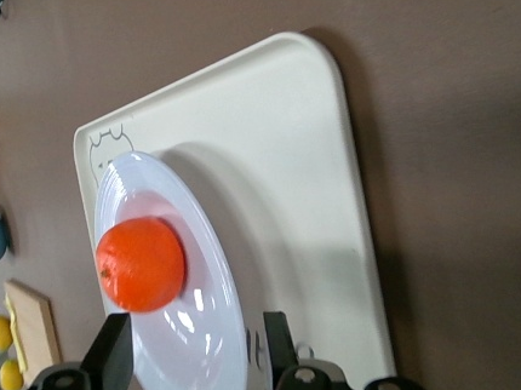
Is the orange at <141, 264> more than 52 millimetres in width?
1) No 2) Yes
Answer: 2) Yes
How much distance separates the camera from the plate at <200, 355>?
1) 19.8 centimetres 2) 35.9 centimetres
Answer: 2) 35.9 centimetres
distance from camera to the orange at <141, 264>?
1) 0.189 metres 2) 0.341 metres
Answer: 2) 0.341 metres
